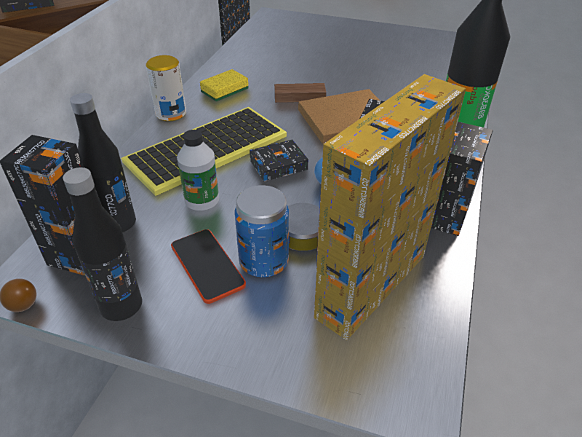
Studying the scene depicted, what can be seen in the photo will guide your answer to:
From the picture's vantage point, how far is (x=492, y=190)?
2.146 m

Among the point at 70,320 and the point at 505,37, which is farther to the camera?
the point at 505,37

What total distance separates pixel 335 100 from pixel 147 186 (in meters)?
0.451

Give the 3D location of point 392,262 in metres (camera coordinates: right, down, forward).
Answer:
(0.137, 0.059, 0.701)

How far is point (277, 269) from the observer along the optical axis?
773 millimetres

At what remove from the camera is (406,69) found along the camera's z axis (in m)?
1.292

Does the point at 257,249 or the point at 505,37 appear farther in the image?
the point at 505,37

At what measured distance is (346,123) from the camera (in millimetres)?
1063

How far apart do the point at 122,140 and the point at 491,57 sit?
0.879 meters

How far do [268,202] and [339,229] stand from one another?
0.536 feet

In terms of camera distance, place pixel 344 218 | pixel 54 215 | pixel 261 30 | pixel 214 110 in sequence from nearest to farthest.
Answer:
pixel 344 218 → pixel 54 215 → pixel 214 110 → pixel 261 30

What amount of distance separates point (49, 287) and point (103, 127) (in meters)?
0.557

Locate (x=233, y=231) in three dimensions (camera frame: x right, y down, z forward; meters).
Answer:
(-0.094, 0.022, 0.856)

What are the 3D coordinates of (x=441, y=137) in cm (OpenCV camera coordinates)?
(18.3, -9.8, 63.0)

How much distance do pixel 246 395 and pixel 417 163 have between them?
349mm

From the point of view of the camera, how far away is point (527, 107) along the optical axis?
2.645 m

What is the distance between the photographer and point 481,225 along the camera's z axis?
6.521ft

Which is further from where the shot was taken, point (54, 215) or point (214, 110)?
point (214, 110)

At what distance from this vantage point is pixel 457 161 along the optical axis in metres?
0.765

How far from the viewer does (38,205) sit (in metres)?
0.702

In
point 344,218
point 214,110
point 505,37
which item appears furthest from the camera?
point 214,110

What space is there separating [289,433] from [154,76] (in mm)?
960

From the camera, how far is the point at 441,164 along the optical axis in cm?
67.7
